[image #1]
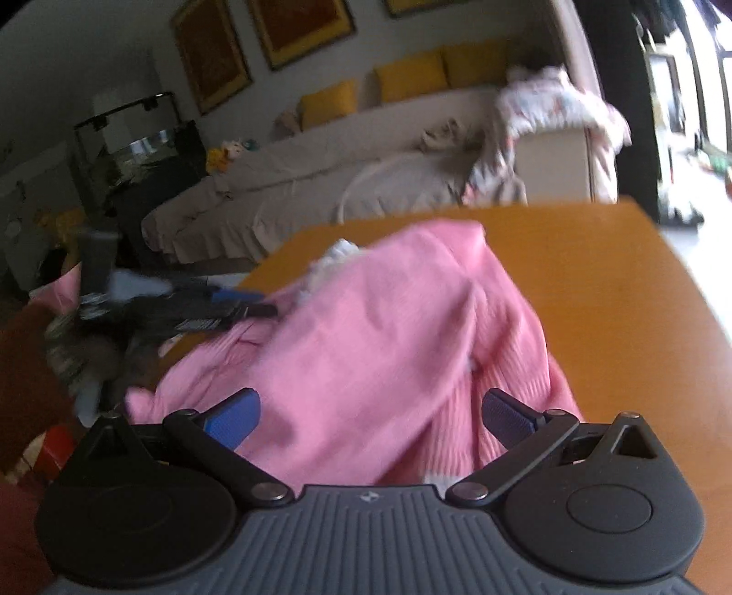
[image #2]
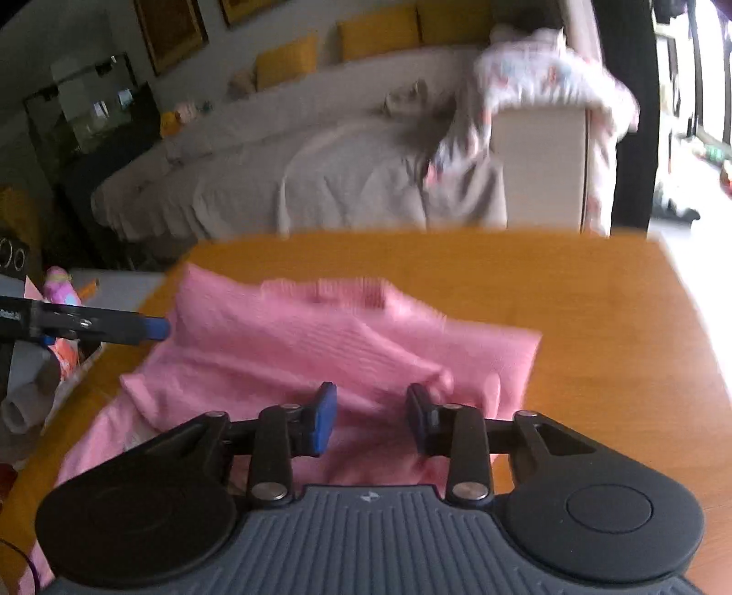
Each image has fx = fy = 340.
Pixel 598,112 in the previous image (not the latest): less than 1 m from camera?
yes

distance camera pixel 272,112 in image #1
Approximately 1.99 m.

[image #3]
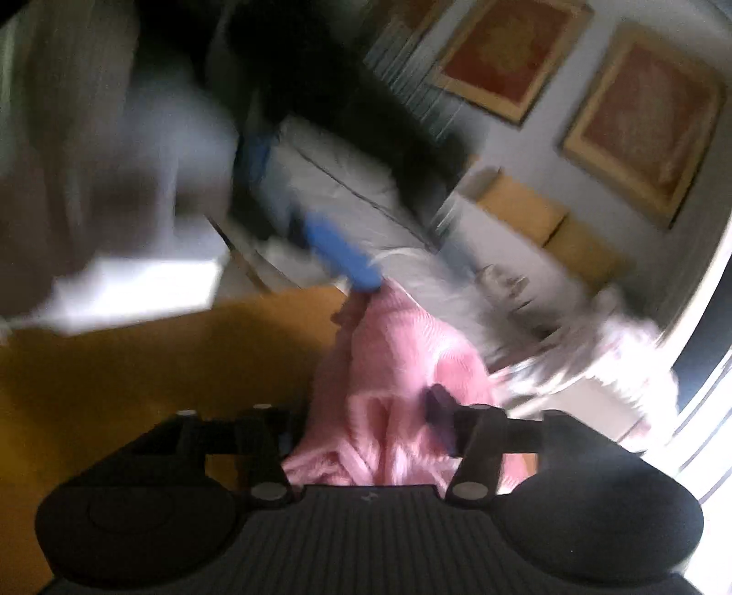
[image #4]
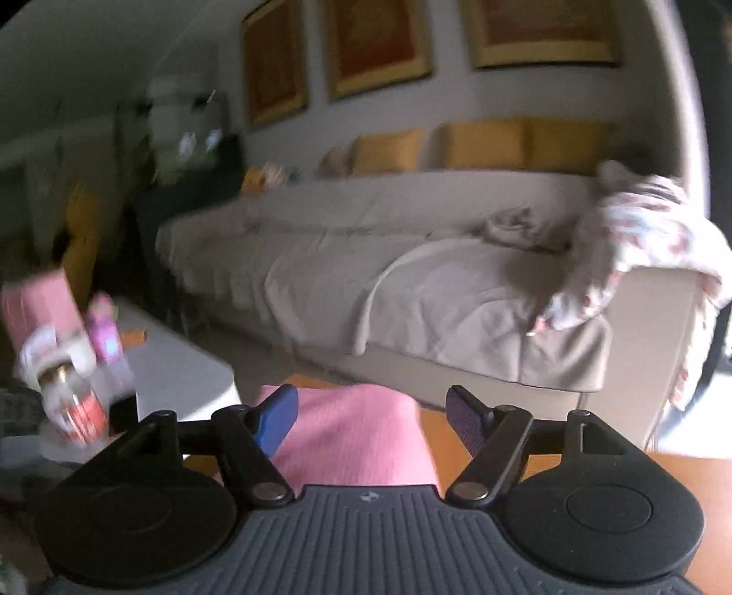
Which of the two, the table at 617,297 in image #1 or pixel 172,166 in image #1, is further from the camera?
The farther one is pixel 172,166 in image #1.

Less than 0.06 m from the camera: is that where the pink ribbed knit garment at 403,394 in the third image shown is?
no

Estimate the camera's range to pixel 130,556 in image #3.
The depth is 0.03 m.

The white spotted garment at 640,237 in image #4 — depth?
The depth is 0.48 m.

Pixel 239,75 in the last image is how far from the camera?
The depth is 2.15 m.

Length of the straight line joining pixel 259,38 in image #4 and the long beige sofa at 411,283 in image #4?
Estimated: 2.42 m.

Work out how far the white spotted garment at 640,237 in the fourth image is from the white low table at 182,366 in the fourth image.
Around 0.98 m, point to point.

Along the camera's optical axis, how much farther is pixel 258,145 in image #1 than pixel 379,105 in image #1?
About 0.55 m further away.

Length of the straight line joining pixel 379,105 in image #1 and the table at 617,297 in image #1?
It comes to 1.82 m.

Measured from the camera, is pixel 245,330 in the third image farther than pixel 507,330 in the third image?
no

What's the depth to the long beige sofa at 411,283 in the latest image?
Maybe 0.93 m.

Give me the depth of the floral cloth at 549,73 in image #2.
Roughly 0.47 m.

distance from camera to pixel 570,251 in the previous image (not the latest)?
About 1.30 m from the camera.

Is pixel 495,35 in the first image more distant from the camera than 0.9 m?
yes

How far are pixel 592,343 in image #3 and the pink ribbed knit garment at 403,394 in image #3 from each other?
About 0.71 m.

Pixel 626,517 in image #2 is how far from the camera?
That's 0.04 m.

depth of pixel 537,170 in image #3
Roughly 1.44 m from the viewpoint.

